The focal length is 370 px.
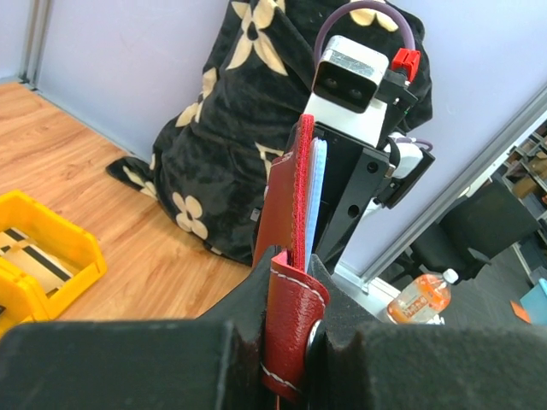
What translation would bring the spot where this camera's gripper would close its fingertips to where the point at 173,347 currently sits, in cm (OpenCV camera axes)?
(-1.8, -0.7, -11.6)

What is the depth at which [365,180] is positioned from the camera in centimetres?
25.1

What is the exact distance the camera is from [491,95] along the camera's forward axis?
73.0 centimetres

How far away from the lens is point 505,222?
2338 mm

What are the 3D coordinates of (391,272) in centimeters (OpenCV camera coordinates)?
(88.0, 49.7, 267.9)

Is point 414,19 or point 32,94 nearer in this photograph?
point 414,19

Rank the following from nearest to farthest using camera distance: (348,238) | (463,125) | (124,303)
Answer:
(348,238)
(124,303)
(463,125)

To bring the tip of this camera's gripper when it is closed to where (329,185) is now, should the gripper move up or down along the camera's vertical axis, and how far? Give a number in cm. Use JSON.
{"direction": "up", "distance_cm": 3.4}

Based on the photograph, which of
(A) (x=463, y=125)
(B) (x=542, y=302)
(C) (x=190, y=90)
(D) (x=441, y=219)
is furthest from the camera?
(B) (x=542, y=302)

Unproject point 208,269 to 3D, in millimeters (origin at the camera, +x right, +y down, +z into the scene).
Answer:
(-134, 133, 772)

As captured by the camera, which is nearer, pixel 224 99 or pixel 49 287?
pixel 49 287

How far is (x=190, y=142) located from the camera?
29.40 inches

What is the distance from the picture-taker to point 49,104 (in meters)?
0.906

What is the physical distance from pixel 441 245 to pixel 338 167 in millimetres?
2493

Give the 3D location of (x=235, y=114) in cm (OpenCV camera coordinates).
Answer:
(-6.7, -16.2, 66.9)

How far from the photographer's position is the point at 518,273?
4.226m

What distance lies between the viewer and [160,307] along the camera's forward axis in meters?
0.654

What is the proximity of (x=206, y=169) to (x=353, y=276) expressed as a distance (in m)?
0.523

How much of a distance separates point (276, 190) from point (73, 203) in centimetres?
68.7

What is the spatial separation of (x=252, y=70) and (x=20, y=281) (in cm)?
46.3

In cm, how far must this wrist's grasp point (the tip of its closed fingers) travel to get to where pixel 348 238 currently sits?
12.1

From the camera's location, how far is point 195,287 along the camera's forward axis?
72.1 cm

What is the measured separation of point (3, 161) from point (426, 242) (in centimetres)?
230.3

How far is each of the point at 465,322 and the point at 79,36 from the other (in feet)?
10.013

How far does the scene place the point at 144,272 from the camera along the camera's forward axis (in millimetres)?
691

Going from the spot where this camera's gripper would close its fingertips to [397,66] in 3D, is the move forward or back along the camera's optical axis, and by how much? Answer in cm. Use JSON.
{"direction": "forward", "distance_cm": 10.1}

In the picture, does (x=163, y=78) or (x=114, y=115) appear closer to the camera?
(x=163, y=78)
